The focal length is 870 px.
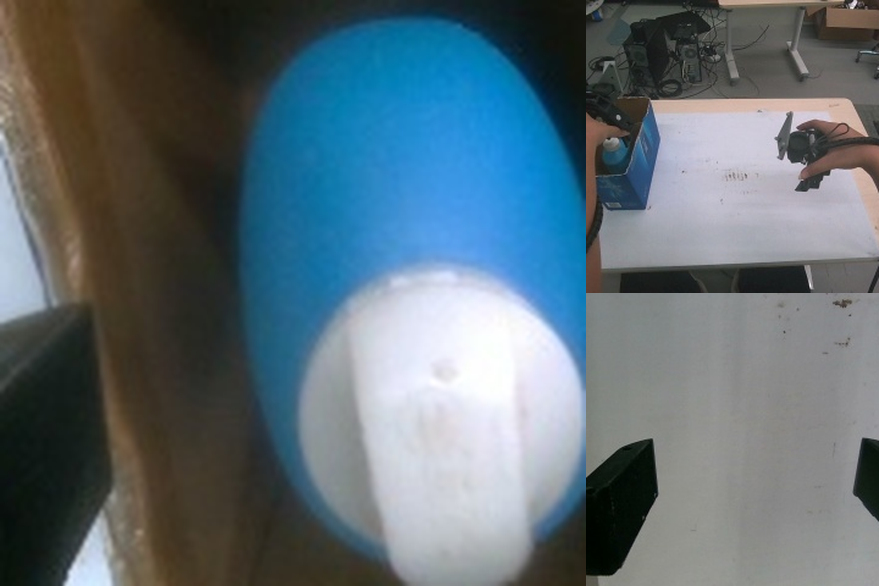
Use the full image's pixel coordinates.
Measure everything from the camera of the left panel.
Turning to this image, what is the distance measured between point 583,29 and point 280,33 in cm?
12.3

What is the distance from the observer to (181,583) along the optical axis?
15.5 cm

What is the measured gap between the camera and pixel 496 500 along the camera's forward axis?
0.285 ft

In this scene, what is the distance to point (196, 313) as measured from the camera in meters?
0.192

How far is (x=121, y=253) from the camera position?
0.504 feet

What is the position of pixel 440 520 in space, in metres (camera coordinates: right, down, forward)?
(0.015, 0.023, 0.088)

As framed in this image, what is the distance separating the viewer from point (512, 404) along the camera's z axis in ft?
0.287

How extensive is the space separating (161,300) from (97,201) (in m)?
0.029

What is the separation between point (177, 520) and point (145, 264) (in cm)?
4.8

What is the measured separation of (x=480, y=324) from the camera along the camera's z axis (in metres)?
0.090

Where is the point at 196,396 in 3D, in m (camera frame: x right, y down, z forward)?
(-0.020, 0.022, 0.182)

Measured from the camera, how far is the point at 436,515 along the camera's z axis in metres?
0.088

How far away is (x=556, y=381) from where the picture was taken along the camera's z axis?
0.303 ft

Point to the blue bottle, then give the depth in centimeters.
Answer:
(424, 277), 9.3 centimeters
